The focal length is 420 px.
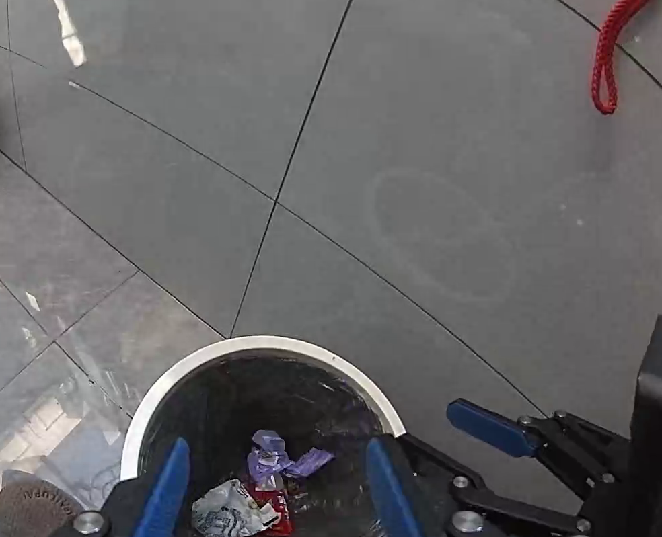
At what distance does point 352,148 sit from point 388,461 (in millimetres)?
285

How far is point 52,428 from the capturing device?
443 millimetres

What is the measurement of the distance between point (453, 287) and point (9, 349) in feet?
2.015

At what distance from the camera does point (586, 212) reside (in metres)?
0.261

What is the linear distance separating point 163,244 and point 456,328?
0.420 meters

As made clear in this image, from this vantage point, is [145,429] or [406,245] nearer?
[145,429]

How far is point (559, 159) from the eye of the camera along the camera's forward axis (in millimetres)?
254

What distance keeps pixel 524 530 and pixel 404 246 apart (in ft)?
0.900

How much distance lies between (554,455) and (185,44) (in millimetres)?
439

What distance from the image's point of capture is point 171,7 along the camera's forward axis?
0.326m

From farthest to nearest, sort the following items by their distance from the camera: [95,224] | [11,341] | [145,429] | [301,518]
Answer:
[95,224]
[11,341]
[301,518]
[145,429]

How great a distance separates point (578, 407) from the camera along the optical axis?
35.0 centimetres

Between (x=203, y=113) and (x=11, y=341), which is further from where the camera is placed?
(x=11, y=341)

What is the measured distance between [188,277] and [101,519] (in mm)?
549

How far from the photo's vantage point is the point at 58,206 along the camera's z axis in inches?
26.57

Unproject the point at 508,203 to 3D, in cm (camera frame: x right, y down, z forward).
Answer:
(13.6, -5.3, 29.5)

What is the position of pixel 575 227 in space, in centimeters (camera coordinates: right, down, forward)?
(18.5, -3.7, 27.3)

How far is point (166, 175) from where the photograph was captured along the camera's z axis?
0.479 metres

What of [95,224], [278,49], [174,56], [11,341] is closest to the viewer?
[278,49]

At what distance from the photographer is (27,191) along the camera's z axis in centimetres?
67.0

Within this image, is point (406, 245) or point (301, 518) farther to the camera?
point (301, 518)

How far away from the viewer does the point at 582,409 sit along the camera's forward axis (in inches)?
13.73

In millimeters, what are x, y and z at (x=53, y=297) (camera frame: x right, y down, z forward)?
(-447, 32, 562)
